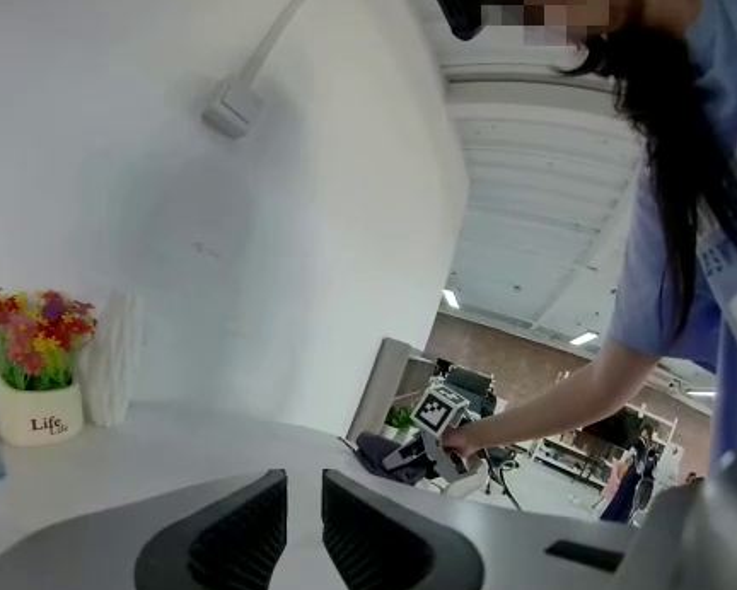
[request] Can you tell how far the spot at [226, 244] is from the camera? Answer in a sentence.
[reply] It's roughly 45.8 cm from the lens.
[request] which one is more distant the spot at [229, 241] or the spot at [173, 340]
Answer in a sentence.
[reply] The spot at [229, 241] is farther.
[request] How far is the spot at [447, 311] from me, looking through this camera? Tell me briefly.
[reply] Approximately 572.6 cm.
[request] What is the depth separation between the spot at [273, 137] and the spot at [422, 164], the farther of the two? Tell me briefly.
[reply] 74.8 cm, approximately.
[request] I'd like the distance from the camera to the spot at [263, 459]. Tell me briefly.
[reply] 35.6 cm or so.
